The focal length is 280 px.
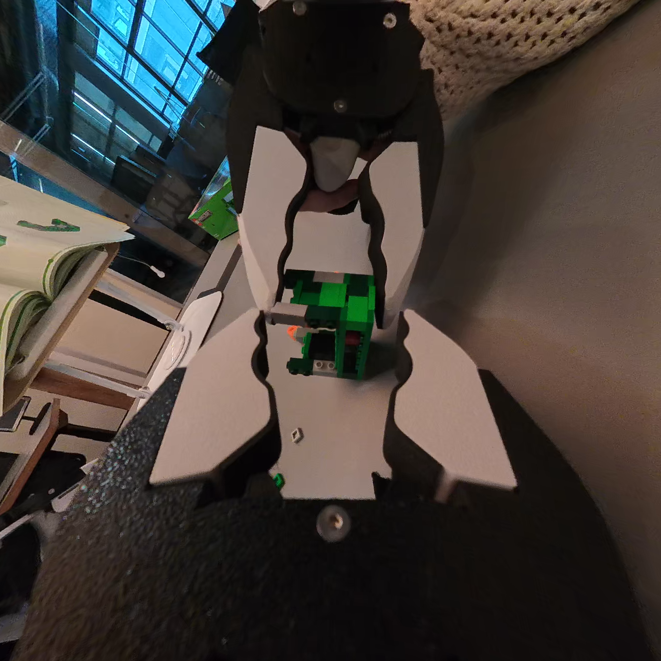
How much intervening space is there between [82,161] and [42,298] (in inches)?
201.63

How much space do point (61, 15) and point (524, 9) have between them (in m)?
6.067

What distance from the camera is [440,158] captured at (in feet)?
0.449

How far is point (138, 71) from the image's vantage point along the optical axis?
4.025m

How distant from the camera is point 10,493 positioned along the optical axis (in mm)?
1110

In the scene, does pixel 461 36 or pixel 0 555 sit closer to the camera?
pixel 461 36

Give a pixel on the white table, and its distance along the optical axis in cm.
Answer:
(332,411), 19.2 cm

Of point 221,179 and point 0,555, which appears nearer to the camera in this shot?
point 0,555

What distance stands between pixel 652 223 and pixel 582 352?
0.063 m

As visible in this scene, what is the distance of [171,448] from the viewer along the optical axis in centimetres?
6.6

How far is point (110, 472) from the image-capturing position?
2.39 inches

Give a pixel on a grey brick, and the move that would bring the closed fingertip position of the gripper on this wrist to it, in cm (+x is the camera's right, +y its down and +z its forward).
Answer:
[286, 314], offset (-2.2, 0.1, -1.0)

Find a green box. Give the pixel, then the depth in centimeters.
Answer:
[214,214], 54.4 centimeters

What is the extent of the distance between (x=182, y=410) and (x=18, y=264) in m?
0.408

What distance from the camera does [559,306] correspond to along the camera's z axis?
0.127 metres

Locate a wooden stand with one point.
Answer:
[74,303]

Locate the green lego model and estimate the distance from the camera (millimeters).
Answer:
(336, 322), 133 millimeters

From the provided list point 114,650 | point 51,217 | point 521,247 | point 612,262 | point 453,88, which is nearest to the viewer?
point 114,650

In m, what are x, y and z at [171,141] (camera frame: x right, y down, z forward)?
(-2.398, -2.850, 4.185)

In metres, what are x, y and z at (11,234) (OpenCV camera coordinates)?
(-0.380, -0.115, 0.330)

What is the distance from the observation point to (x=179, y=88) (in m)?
4.182

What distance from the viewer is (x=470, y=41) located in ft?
0.551
